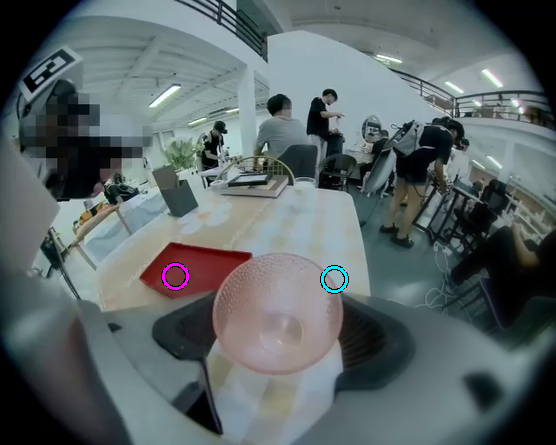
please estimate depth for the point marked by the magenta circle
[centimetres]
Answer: Estimated at 18.0cm.
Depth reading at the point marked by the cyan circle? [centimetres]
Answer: Approximately 17.6cm.
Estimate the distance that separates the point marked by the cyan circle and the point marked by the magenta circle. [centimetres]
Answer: My estimate is 25.8cm.
